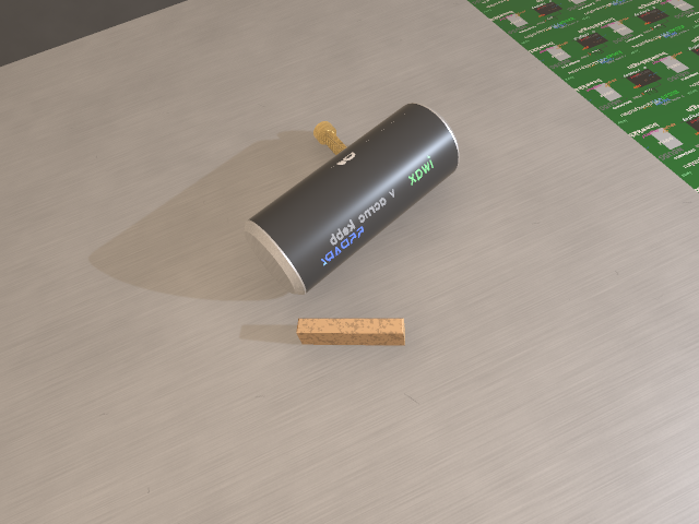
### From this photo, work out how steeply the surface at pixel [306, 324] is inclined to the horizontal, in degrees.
2°.

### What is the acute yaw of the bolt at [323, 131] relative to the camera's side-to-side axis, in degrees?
60°.

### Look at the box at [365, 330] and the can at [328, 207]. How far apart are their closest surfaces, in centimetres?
1.5 cm.

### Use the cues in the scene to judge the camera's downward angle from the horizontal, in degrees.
55°.

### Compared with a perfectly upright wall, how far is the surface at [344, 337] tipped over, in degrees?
1°.

